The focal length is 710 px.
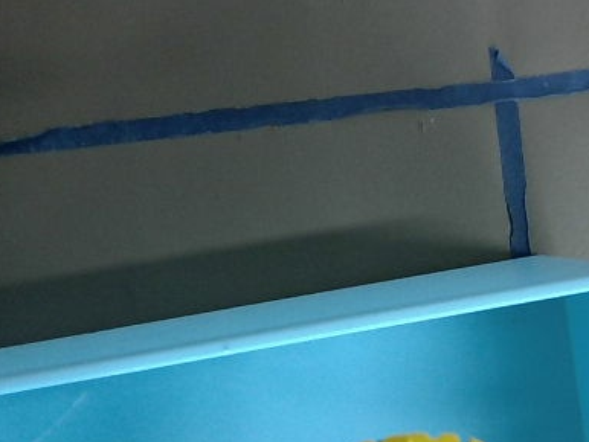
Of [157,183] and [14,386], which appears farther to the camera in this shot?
[157,183]

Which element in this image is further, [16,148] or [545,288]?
[16,148]

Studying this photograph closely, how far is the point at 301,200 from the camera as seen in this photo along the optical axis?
12.03 inches

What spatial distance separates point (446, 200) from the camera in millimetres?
304

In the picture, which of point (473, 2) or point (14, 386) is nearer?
point (14, 386)

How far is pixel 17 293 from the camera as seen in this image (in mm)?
311

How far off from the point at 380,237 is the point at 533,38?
10.8cm

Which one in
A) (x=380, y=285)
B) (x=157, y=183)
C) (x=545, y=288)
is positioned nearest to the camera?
(x=545, y=288)

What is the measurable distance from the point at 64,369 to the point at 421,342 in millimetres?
157

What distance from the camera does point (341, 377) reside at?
1.012ft

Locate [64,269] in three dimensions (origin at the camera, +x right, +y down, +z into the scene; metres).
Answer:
(-0.097, 0.021, 0.310)

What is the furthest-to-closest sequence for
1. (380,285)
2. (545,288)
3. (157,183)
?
(157,183) > (380,285) > (545,288)

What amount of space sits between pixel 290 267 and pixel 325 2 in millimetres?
114

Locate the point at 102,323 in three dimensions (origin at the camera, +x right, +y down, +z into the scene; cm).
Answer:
(-8.2, 4.4, 31.2)

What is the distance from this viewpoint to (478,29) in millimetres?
298

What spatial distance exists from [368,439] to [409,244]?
0.089 meters

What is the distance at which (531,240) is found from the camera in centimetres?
30.4

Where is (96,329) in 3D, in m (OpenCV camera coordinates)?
(-0.085, 0.047, 0.312)

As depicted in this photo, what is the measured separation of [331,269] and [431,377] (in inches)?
2.57

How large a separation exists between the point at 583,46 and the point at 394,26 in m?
0.083

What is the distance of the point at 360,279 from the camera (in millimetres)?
307

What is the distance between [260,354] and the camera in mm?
309

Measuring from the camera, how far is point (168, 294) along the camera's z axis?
310 millimetres
